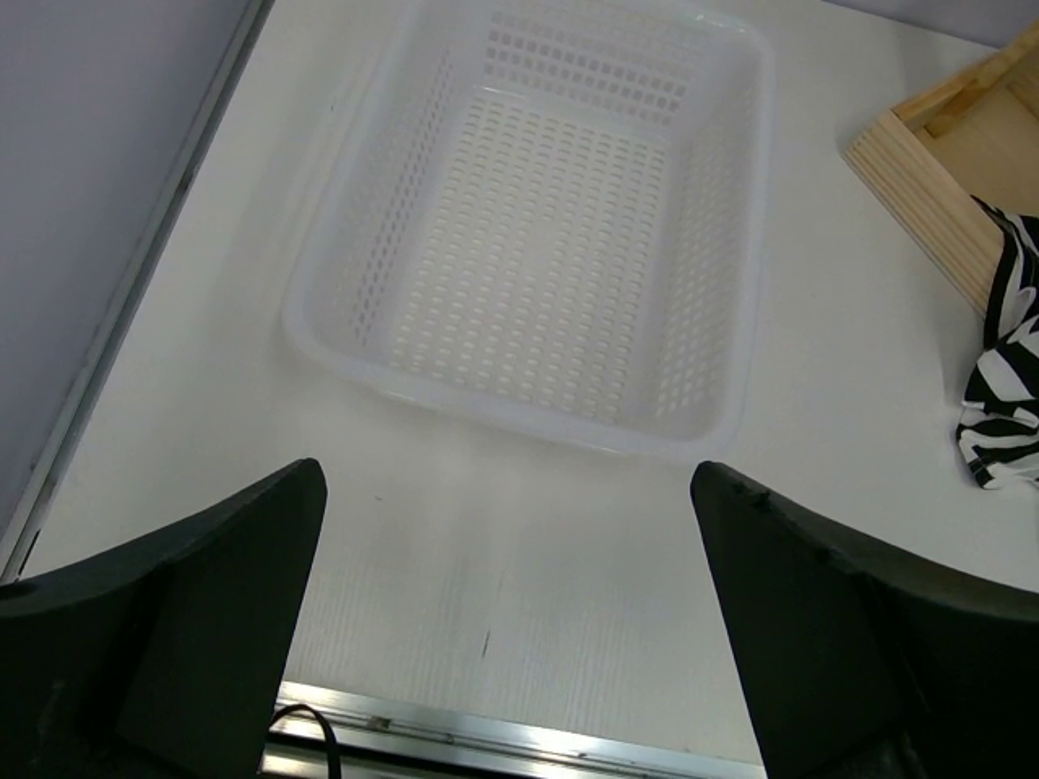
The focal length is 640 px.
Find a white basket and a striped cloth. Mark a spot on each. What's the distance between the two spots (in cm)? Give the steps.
White basket: at (531, 258), depth ≈ 48.8 cm
Striped cloth: at (997, 434), depth ≈ 48.0 cm
Difference in the image plane ≈ 38.2 cm
Depth difference = 48.8 - 48.0 = 0.8 cm
Straight-line distance = √(difference in the image plane² + depth difference²) = √(38.2² + 0.8²) = 38.2 cm
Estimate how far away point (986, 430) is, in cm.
48.2
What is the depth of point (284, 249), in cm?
46.5
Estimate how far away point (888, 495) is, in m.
0.469
